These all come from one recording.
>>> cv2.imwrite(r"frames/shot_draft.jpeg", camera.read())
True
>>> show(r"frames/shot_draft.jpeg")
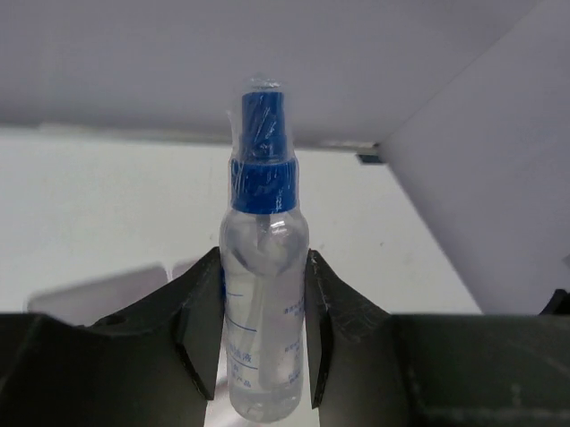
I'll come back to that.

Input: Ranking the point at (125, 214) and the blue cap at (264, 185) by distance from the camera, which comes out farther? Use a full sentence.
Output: Measured from the camera, the farther of the point at (125, 214) and the blue cap at (264, 185) is the point at (125, 214).
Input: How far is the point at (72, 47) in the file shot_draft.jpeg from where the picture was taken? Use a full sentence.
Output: The distance between the camera and the point at (72, 47) in the file shot_draft.jpeg comes out to 38.6 cm.
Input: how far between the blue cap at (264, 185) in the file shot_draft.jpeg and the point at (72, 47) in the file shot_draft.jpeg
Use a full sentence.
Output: A string stretched from the blue cap at (264, 185) in the file shot_draft.jpeg to the point at (72, 47) in the file shot_draft.jpeg would measure 39.9 cm.
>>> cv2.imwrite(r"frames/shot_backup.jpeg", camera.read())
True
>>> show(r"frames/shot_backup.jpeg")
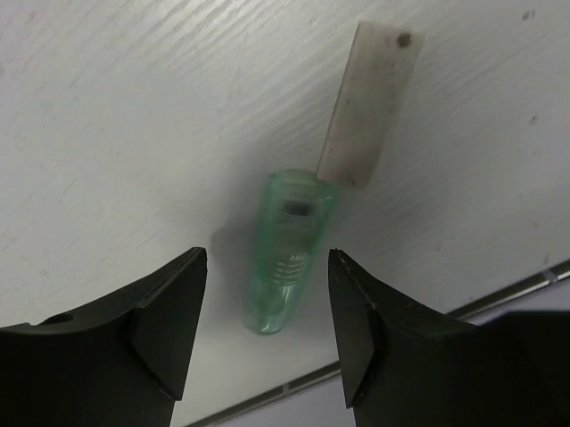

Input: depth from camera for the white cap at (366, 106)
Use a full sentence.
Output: The depth at the white cap at (366, 106) is 12.0 cm.
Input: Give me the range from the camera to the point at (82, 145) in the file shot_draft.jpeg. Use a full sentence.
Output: In camera coordinates, the point at (82, 145) in the file shot_draft.jpeg has a depth of 45.7 cm.
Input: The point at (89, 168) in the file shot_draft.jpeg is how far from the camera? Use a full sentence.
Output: The range from the camera to the point at (89, 168) in the file shot_draft.jpeg is 44.5 cm.
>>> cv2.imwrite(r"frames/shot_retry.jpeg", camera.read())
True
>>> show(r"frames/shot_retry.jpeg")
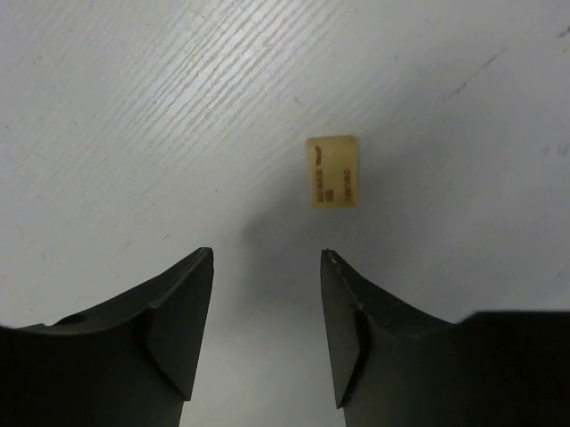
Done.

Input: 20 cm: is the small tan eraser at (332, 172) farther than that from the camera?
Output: No.
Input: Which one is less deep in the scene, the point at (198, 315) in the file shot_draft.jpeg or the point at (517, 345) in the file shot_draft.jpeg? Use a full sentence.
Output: Looking at the point at (198, 315) in the file shot_draft.jpeg and the point at (517, 345) in the file shot_draft.jpeg, the camera sits closer to the point at (517, 345) in the file shot_draft.jpeg.
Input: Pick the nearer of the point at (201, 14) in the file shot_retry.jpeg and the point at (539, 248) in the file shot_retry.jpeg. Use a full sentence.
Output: From the camera's viewpoint, the closer of the point at (201, 14) in the file shot_retry.jpeg and the point at (539, 248) in the file shot_retry.jpeg is the point at (201, 14) in the file shot_retry.jpeg.
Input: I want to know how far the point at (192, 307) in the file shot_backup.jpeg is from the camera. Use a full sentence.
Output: The point at (192, 307) in the file shot_backup.jpeg lies at roughly 12.6 cm from the camera.
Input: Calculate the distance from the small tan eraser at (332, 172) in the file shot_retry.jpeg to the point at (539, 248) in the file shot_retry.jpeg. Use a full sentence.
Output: The straight-line distance between the small tan eraser at (332, 172) in the file shot_retry.jpeg and the point at (539, 248) in the file shot_retry.jpeg is 11.9 cm.
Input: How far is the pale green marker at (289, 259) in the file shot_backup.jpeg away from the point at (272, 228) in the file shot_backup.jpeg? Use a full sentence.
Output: Going straight from the pale green marker at (289, 259) in the file shot_backup.jpeg to the point at (272, 228) in the file shot_backup.jpeg covers 1.5 cm.
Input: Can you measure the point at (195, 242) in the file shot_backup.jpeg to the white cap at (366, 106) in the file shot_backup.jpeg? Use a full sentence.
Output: From the point at (195, 242) in the file shot_backup.jpeg to the white cap at (366, 106) in the file shot_backup.jpeg it is 9.5 cm.
